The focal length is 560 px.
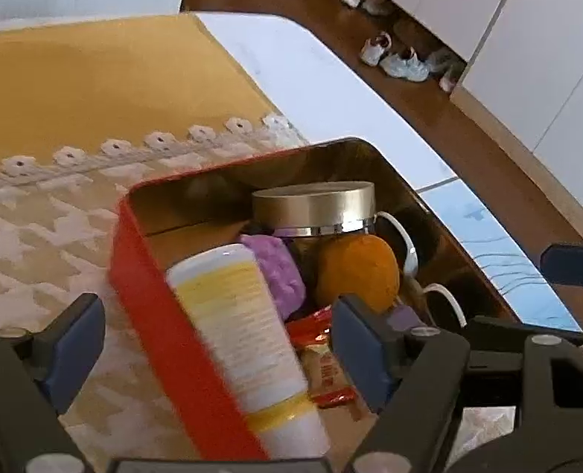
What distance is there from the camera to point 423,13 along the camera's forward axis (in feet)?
7.022

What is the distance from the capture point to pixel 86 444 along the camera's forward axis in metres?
0.250

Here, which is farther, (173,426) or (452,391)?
(173,426)

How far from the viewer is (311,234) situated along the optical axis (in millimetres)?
316

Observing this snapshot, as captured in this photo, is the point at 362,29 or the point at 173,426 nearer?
the point at 173,426

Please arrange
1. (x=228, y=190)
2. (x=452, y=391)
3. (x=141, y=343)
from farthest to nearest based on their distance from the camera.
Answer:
(x=228, y=190), (x=141, y=343), (x=452, y=391)

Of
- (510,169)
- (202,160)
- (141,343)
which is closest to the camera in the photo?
(141,343)

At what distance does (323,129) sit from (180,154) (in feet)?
0.465

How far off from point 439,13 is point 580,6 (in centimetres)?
62.8

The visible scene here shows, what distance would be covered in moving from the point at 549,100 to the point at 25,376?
2.071m

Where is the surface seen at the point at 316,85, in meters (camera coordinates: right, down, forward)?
(0.026, -0.145, 0.525)

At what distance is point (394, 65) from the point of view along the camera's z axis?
212.0cm

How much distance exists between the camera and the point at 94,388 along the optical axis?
0.887ft

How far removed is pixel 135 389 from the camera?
0.913 feet

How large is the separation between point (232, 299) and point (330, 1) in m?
2.504

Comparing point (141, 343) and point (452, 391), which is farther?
point (141, 343)

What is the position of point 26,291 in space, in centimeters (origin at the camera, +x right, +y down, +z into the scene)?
(-14.7, 3.4, 28.8)

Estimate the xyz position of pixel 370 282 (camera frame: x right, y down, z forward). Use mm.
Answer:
(45, 26, 312)

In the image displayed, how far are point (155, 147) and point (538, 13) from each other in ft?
5.999

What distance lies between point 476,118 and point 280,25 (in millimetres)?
1716

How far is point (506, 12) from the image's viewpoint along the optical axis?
6.057ft

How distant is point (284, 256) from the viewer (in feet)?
0.993

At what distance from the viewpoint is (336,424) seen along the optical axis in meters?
0.302
